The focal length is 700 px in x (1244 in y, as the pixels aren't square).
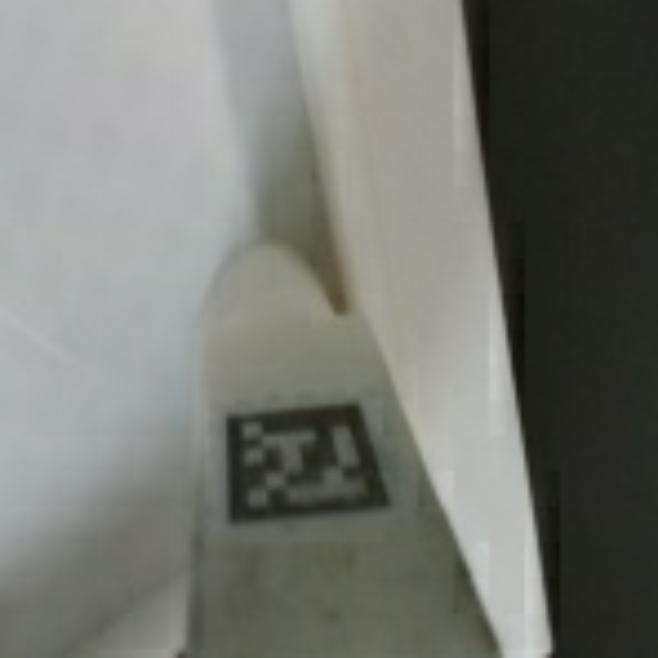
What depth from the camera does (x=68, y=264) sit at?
148 mm

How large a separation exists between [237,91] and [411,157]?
40 millimetres

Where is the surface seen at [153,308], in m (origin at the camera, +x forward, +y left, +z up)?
(0.153, 0.039, 0.003)

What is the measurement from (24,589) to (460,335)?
4.02 inches

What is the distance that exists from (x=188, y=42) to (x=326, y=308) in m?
0.043

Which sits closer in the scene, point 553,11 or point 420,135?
point 420,135

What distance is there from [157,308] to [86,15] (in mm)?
37

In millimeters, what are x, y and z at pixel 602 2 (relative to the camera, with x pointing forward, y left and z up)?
(165, -62, 41)

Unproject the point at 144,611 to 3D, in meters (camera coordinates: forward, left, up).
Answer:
(0.160, 0.043, -0.037)

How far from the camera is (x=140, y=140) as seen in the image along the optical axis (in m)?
0.147

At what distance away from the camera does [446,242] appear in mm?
136

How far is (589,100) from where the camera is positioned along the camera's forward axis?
0.549 feet

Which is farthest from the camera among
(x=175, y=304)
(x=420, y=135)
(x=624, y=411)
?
(x=624, y=411)

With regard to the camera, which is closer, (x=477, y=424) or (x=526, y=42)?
(x=477, y=424)

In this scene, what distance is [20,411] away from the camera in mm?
151

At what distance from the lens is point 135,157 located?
0.484 feet

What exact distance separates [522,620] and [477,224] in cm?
5.0

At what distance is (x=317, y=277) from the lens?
0.156 meters

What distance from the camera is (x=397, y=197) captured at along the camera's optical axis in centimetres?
13.3

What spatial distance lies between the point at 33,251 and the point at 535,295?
0.378 ft

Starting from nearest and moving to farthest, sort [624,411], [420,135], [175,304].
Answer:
[420,135]
[175,304]
[624,411]

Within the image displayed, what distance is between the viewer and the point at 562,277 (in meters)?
0.172

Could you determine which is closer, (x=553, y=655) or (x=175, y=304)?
(x=175, y=304)
